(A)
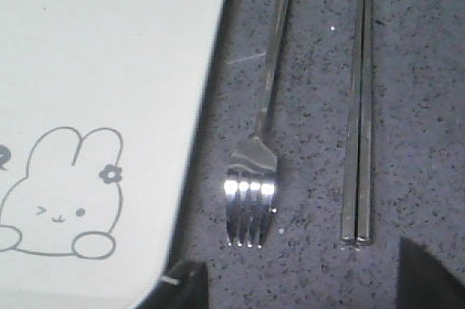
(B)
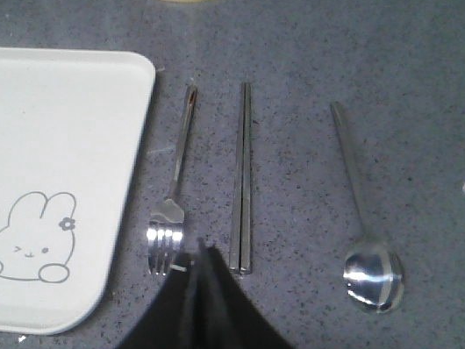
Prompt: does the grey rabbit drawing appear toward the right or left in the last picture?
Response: Left.

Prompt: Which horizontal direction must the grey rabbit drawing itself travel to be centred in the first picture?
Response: Right.

